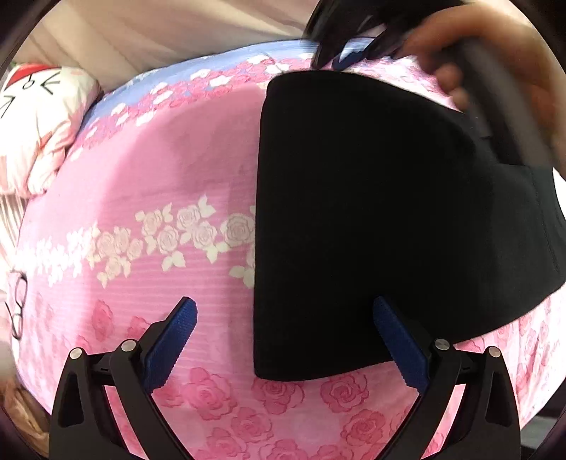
**Question:** Am I right that the spot at (x=323, y=230) is closer to the camera than the spot at (x=212, y=220), or not? Write 1 for yes and 0 for no.
**Answer:** 1

**Question:** How far does the camera sit from the spot at (x=262, y=72)?
**Answer:** 10.2 inches.

**Question:** From the camera's point of view, is the spot at (x=370, y=63) or the spot at (x=338, y=318) farther away?
**Answer:** The spot at (x=370, y=63).

**Question:** What's the distance from my viewpoint to the spot at (x=376, y=401)?
**Answer:** 3.8 inches.

**Question:** So how far away from us is the spot at (x=308, y=278) in this picture?
**Answer:** 4.7 inches.

**Question:** Length of the straight line joining the spot at (x=262, y=72) and the spot at (x=376, y=401)?
**Answer:** 15.5 inches.

**Question:** distance the spot at (x=338, y=318) and the spot at (x=308, y=278)
**Answer:** 1.1 inches.

